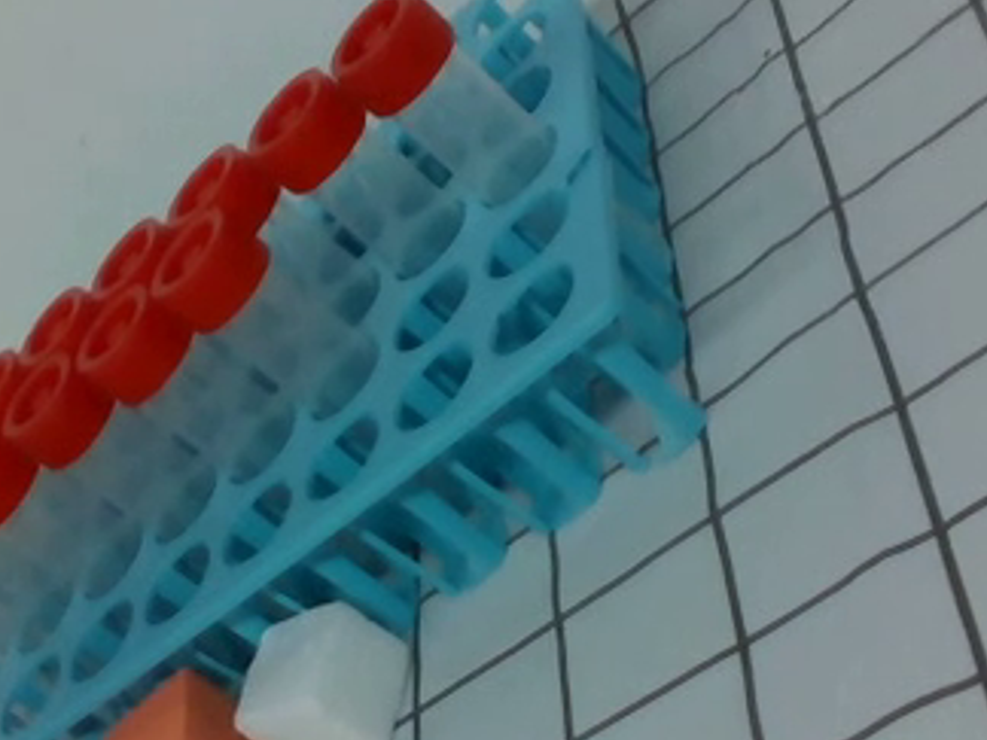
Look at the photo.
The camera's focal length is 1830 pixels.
For someone facing the lens head-on, which arm, left or right, would have to reach across their body to touch the white block seen at (x=321, y=708)?
left
Counting pixel rows from the top of the image, which of the white block seen at (x=321, y=708) or the red cap seen at (x=394, y=47) has the higher row index?
the white block
